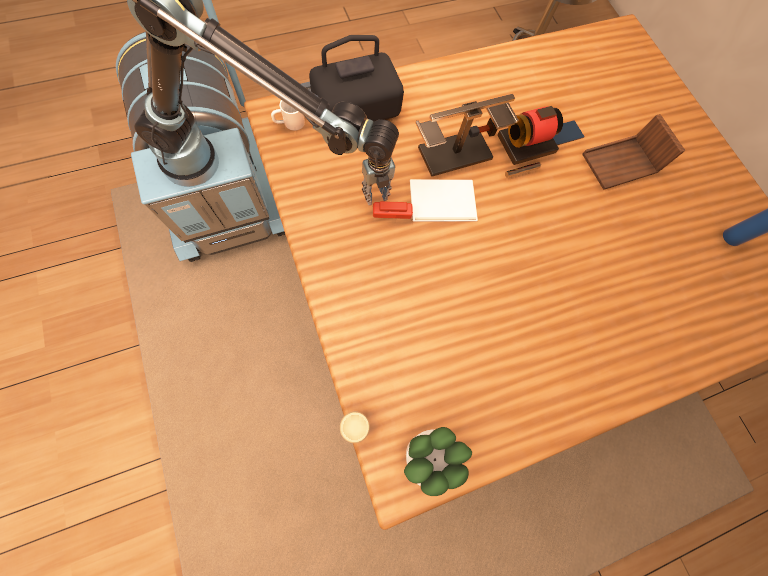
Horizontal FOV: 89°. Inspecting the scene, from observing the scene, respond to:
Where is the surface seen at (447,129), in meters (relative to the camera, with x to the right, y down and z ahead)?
(0.231, -0.576, 1.416)

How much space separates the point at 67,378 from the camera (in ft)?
5.730

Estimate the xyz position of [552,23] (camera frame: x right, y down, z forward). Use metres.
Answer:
(1.159, -1.819, 2.679)

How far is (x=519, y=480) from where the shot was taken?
1.731 metres

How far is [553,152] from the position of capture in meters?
1.400

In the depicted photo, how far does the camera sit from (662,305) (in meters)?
1.259

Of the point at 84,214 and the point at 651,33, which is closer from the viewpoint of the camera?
the point at 84,214

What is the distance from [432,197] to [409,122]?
32.0 cm

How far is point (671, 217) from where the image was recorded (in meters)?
1.368

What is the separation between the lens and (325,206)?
128.2cm

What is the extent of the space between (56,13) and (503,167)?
9.580 ft

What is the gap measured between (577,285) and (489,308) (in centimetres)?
30.9

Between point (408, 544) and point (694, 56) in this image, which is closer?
point (408, 544)

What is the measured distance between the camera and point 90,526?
157.9 centimetres

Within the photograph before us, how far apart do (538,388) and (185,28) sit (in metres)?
1.226

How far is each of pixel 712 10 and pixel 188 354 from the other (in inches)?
133.18

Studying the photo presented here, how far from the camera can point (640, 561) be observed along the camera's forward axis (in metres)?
1.685

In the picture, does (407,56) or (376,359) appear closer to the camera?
(376,359)

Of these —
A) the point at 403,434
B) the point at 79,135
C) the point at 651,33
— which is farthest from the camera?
the point at 651,33

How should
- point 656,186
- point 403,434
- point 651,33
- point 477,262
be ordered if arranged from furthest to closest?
point 651,33 > point 656,186 > point 477,262 > point 403,434

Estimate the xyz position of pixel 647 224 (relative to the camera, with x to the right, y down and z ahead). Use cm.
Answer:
(91.4, -22.0, 135.1)

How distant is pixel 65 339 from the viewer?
1.798 meters

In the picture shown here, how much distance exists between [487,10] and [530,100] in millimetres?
1684
